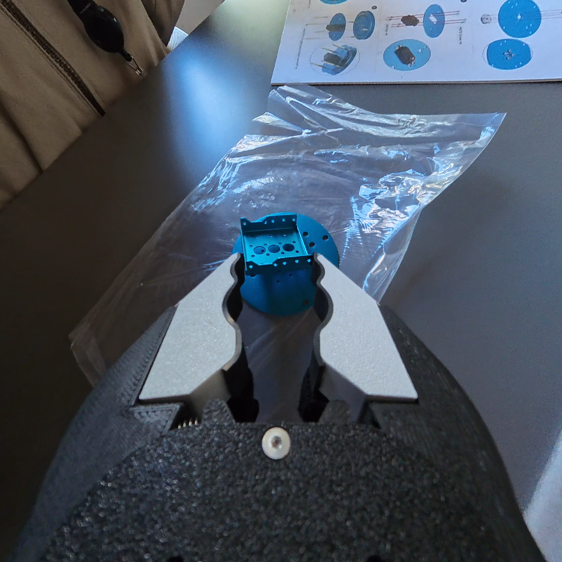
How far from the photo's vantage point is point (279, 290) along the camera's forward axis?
0.551 feet

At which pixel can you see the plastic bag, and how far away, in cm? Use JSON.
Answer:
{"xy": [349, 182], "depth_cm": 18.7}

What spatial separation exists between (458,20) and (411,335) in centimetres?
31.8

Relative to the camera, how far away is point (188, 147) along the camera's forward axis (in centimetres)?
22.0

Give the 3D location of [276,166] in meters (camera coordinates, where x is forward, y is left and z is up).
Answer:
(0.201, 0.004, 0.097)

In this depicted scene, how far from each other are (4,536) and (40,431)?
58mm

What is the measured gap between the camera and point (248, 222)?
15.5 cm

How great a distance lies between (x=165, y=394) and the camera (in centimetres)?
6.3

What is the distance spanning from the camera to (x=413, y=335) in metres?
0.080

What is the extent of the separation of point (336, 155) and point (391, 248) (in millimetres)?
92

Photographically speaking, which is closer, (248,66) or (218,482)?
(218,482)

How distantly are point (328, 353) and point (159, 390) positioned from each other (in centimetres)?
4.9

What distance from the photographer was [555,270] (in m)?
0.150

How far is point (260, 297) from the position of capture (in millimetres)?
168

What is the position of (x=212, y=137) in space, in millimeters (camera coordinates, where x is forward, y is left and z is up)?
(219, 63, 133)

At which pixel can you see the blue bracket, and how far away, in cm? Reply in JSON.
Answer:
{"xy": [273, 247], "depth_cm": 14.8}

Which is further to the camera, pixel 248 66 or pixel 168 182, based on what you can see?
pixel 248 66

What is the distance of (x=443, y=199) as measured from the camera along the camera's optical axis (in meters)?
0.174

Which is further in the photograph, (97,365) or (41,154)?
(41,154)
